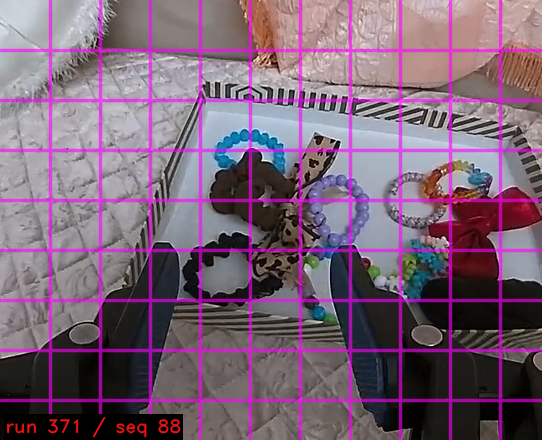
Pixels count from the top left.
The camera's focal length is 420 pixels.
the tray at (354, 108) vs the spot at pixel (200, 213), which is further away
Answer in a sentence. Of the tray at (354, 108) and the spot at pixel (200, 213), the one farther from the camera is the tray at (354, 108).
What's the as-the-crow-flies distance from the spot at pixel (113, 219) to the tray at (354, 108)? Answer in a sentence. In the real scene, the spot at pixel (113, 219) and the tray at (354, 108) are separated by 0.241 m, point to point.
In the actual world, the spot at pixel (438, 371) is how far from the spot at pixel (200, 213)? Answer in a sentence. distance from the spot at pixel (438, 371) to the spot at pixel (200, 213) is roughly 0.273 m
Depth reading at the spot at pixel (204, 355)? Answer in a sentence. The z-distance from the camera to the spot at pixel (204, 355) is 0.260 m.
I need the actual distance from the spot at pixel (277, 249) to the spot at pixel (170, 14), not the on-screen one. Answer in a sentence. The distance from the spot at pixel (277, 249) to the spot at pixel (170, 14) is 0.375 m.
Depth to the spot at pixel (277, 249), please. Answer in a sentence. The distance between the lens and the spot at pixel (277, 249) is 0.283 m.
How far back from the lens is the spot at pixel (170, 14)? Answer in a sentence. The distance from the camera to the spot at pixel (170, 14) is 0.488 m.
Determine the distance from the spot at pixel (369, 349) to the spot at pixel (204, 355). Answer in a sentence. From the spot at pixel (369, 349) to the spot at pixel (204, 355) it is 0.197 m.
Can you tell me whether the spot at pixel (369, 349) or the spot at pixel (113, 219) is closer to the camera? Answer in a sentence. Of the spot at pixel (369, 349) and the spot at pixel (113, 219), the lower depth value goes to the spot at pixel (369, 349).
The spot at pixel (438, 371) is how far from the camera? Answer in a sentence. The distance between the lens and the spot at pixel (438, 371) is 0.072 m.
